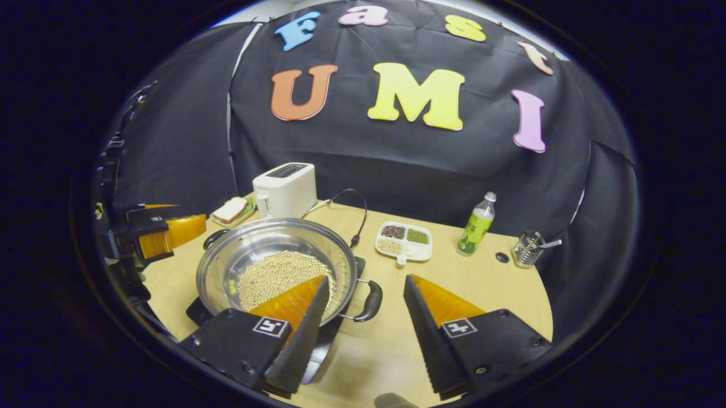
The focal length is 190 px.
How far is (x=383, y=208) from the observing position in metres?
0.768

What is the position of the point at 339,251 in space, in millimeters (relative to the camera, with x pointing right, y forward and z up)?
(-40, 304, -92)

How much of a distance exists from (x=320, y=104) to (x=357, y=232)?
56.9 cm

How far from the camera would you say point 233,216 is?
1.559 ft

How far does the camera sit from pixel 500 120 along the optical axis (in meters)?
0.488

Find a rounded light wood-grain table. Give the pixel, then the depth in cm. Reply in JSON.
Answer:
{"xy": [485, 284], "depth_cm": 35.6}

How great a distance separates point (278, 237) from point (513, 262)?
684mm

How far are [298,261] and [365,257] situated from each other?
0.622ft

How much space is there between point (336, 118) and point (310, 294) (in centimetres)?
69.6

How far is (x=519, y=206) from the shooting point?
58.9 cm

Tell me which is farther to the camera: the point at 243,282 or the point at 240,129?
the point at 240,129

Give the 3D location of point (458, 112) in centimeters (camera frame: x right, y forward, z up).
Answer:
(35.6, 53.8, 39.3)

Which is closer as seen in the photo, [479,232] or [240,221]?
[479,232]

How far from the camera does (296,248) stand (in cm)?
34.0

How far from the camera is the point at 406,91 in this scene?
1.833 ft

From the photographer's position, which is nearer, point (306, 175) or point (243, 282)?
point (243, 282)

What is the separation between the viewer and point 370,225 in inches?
22.83

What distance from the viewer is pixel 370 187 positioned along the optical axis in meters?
0.740
